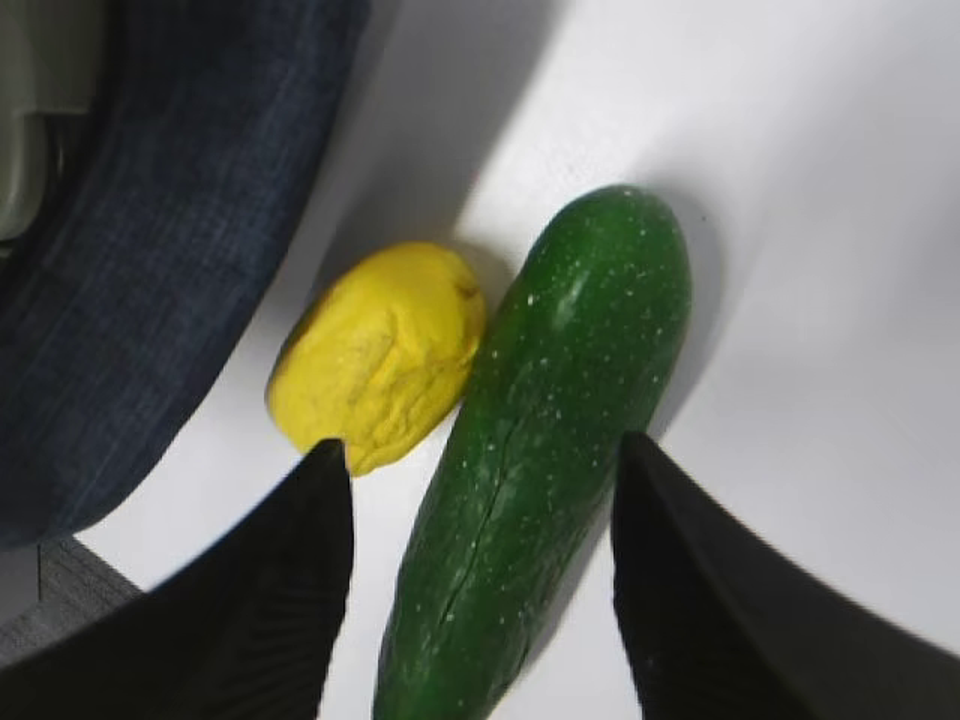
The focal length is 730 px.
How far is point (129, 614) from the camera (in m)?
0.074
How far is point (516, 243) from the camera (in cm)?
21.3
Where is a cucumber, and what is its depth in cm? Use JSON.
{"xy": [555, 437], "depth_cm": 17.7}
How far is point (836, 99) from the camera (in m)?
0.179
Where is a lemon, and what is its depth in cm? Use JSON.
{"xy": [383, 351], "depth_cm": 18.5}
